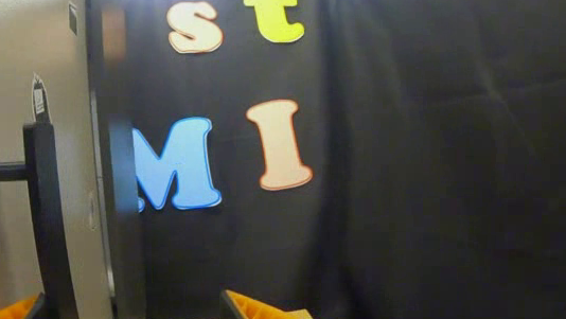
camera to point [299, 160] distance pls Depth: 101.8 centimeters.
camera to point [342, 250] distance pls Depth: 103.6 centimeters.
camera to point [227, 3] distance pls Depth: 104.3 centimeters.
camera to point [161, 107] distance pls Depth: 91.3 centimeters.
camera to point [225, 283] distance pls Depth: 91.2 centimeters.
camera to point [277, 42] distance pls Depth: 107.0 centimeters.
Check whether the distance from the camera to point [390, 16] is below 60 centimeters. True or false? False.
